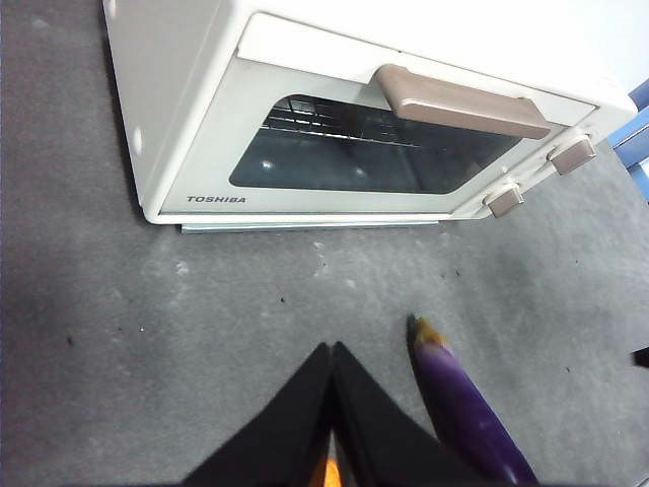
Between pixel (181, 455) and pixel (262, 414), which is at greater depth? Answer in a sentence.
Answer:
It's pixel (181, 455).
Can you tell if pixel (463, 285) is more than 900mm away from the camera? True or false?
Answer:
False.
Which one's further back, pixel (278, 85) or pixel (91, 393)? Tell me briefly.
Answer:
Probably pixel (91, 393).
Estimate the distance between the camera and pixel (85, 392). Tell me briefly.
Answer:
Close to 265mm.
